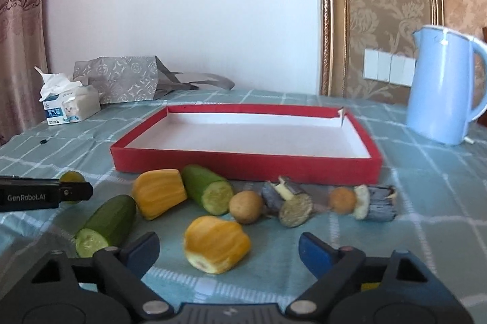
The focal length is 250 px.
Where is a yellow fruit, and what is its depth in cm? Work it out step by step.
Position in the image: (215, 242)
Edges: (190, 264), (236, 222)
Size in pixels = √((236 - 190)² + (264 - 222)²) = 62 px
True size ≈ 4.5 cm
Distance = focal length × true size / size in pixels = 250 × 4.5 / 62 = 18.1 cm
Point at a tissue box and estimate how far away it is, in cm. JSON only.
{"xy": [76, 104], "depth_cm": 50.5}
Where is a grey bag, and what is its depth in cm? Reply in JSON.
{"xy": [119, 78], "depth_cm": 59.3}
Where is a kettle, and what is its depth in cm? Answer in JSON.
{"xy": [440, 112], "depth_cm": 35.0}
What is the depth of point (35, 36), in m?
0.833
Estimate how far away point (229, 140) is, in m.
0.367
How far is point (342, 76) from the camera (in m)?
0.643
